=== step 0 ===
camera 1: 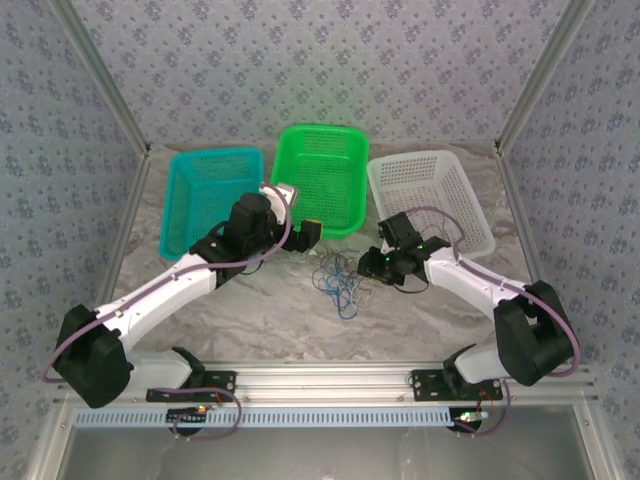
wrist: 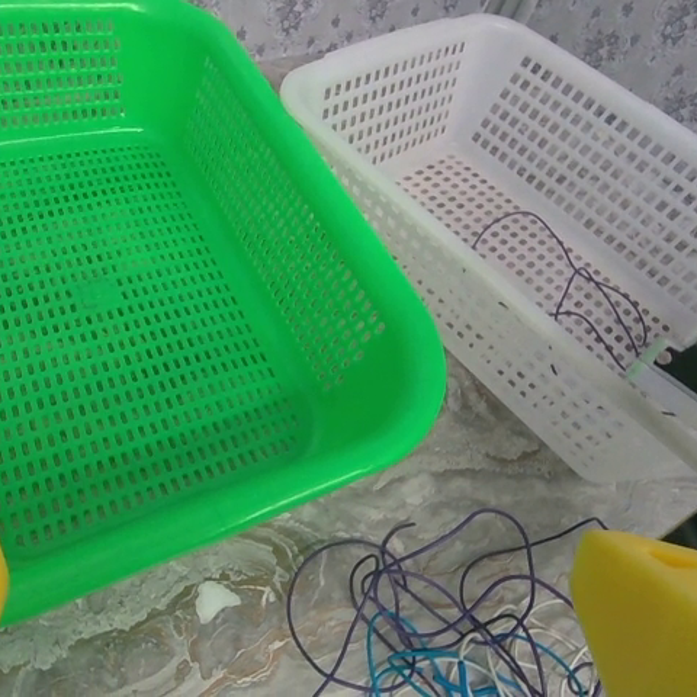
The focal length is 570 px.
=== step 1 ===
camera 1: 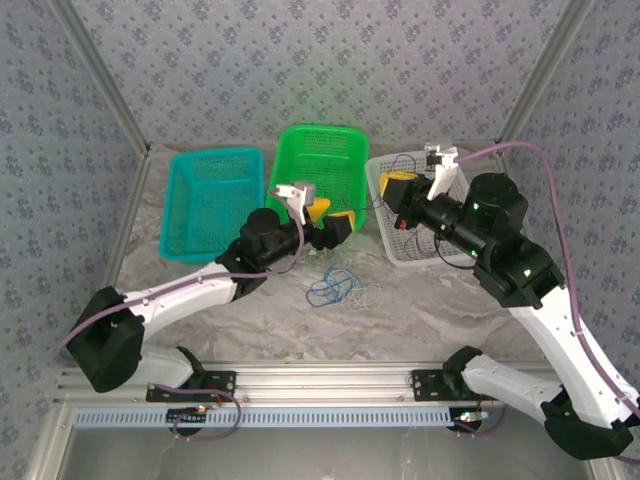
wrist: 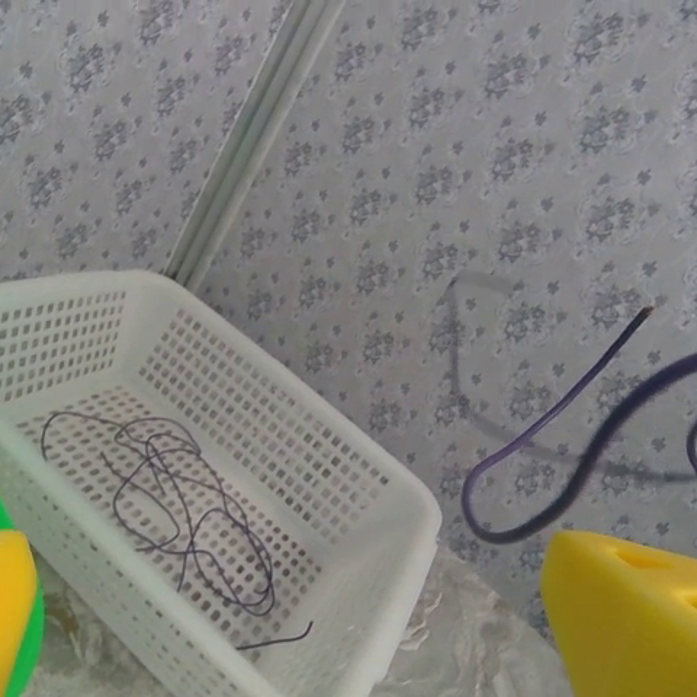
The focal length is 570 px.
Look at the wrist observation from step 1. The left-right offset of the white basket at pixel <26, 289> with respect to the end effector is 7.5 in to the left.
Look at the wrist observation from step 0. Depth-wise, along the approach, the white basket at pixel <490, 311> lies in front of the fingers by 8.5 in.
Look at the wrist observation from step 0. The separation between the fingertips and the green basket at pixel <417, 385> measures 7.0 in.
